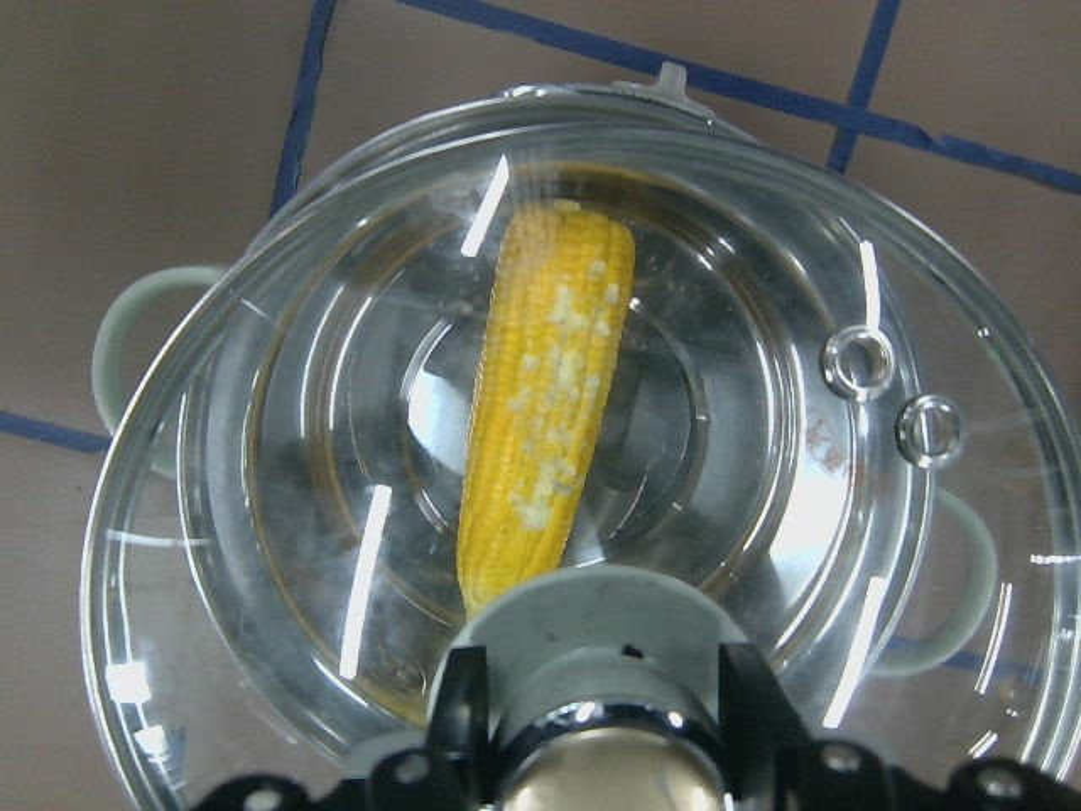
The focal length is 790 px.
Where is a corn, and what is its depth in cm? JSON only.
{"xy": [541, 408], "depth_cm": 28.1}
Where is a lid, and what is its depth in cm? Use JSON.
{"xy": [811, 509], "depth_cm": 27.9}
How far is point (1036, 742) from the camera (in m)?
0.197
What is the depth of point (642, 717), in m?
0.133
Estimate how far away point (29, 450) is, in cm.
38.2
